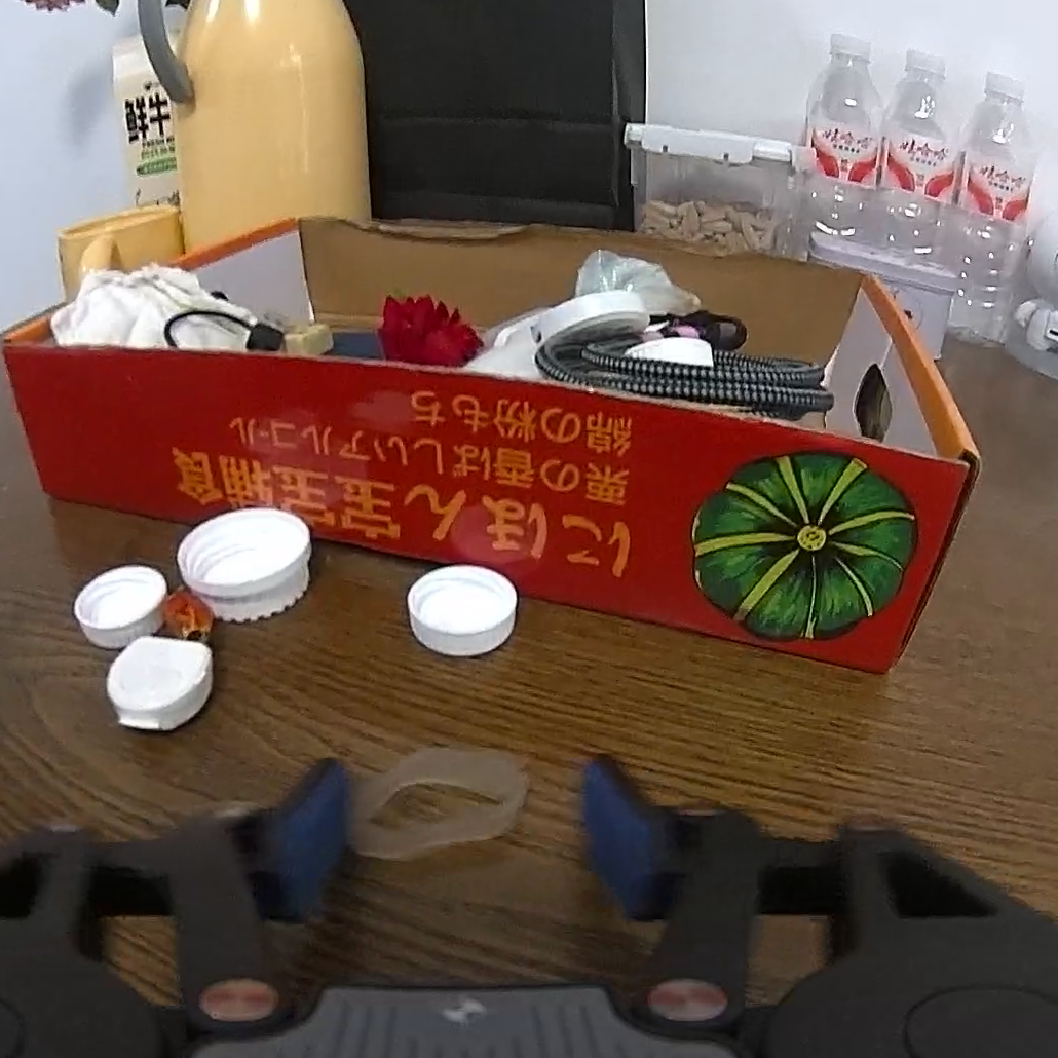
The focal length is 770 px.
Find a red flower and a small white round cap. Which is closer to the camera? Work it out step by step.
Red flower: at (422, 329), depth: about 28.6 cm
Small white round cap: at (462, 612), depth: about 21.1 cm
Comparison: 21.1 < 28.6
Closer: small white round cap
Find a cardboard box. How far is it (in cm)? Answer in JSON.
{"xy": [793, 537], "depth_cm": 18.5}
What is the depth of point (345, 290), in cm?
43.2
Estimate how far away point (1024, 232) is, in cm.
42.0
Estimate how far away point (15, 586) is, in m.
0.241
